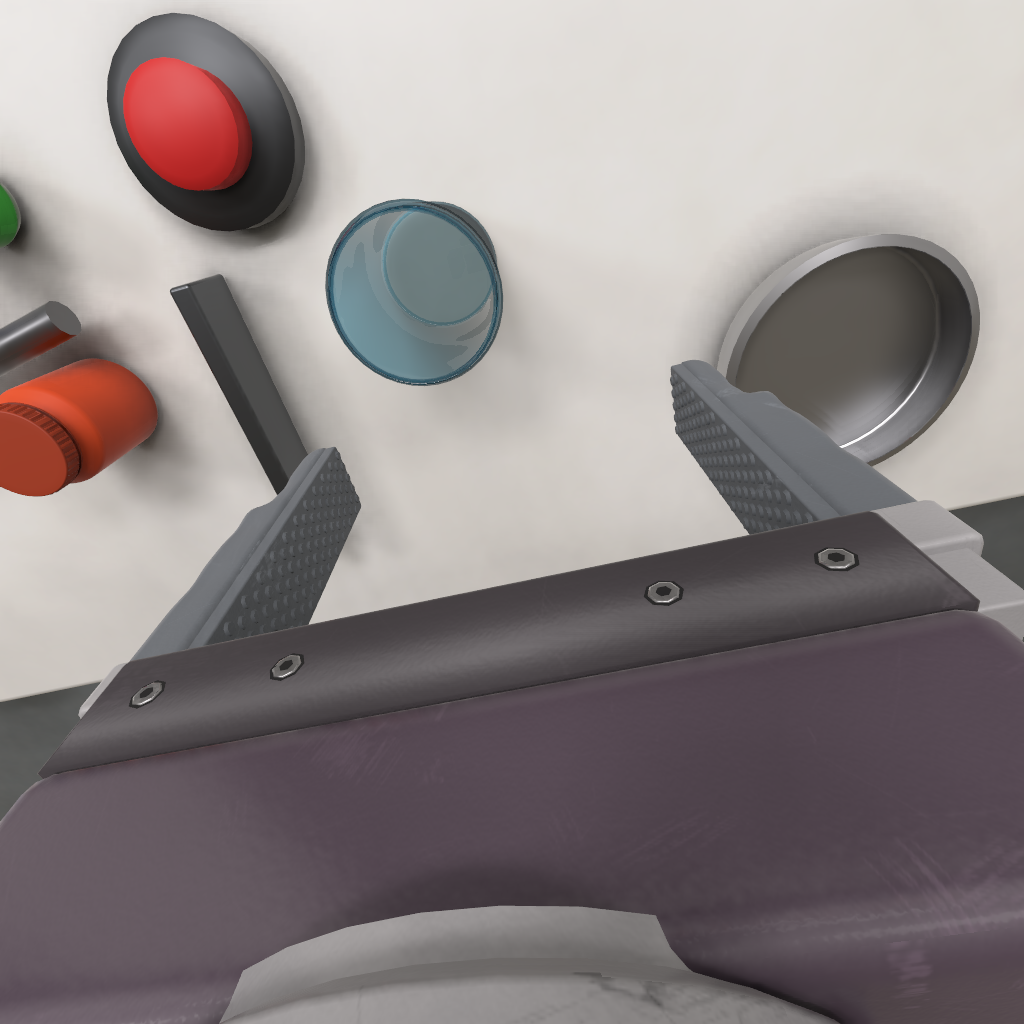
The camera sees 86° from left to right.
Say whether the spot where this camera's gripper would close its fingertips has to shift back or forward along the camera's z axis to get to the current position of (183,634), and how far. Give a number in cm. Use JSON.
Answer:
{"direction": "back", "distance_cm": 7.8}

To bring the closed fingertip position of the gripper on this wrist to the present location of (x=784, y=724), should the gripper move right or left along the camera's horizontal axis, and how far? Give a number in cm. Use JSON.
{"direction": "right", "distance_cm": 2.6}

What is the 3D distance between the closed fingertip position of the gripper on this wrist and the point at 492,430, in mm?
309

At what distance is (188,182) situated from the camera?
34.5cm

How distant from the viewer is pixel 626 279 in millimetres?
427

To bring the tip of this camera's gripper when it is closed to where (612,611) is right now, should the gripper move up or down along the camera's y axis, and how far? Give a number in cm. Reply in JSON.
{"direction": "down", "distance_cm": 3.6}

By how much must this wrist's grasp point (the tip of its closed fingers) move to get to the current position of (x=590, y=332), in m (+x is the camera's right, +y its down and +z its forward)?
(0.066, -0.122, 0.263)

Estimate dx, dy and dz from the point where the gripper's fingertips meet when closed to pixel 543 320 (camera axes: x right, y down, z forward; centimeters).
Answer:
(2.7, -12.9, 25.7)

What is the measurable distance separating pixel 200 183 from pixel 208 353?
10.7 cm

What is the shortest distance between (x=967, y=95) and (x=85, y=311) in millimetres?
656

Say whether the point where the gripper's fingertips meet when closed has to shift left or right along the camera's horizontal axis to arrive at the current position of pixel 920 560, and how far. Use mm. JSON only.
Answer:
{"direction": "right", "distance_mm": 49}

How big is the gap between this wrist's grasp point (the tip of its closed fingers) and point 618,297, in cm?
30.1

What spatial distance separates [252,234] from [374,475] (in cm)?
21.0

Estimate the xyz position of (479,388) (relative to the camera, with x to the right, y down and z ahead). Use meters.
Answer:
(-0.028, -0.105, 0.469)

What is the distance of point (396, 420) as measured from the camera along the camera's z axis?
0.48 m

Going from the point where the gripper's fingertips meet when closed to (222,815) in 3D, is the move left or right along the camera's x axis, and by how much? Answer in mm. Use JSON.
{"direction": "left", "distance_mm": 27}

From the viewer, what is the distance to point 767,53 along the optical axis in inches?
14.12

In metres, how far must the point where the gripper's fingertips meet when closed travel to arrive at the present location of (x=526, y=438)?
0.31

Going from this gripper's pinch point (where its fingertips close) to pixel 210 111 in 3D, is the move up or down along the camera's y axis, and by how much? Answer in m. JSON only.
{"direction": "up", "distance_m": 0.212}

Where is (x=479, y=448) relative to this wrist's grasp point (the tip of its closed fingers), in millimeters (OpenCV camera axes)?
(-27, -33, 313)
